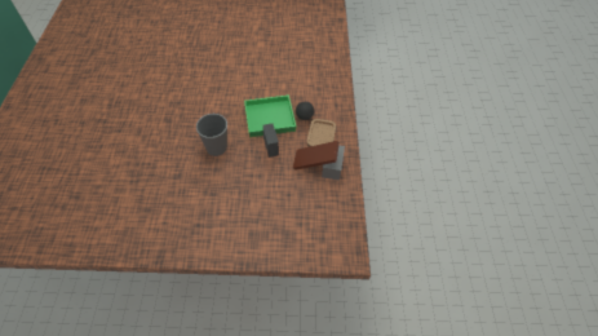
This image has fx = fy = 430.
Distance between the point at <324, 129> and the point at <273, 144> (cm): 18.1 centimeters
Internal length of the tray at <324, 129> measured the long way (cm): 8.6 centimeters
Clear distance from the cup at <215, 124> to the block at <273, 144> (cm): 9.9 centimeters
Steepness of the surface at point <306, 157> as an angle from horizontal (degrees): 33 deg
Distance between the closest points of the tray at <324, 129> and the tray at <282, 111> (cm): 3.9 centimeters
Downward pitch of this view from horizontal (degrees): 57 deg
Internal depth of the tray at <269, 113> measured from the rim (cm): 2.1 centimeters
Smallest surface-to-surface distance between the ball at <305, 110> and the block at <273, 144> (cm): 9.1 centimeters
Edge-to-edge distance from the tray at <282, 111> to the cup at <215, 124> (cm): 6.6 centimeters
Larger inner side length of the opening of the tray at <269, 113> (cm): 13.0 centimeters
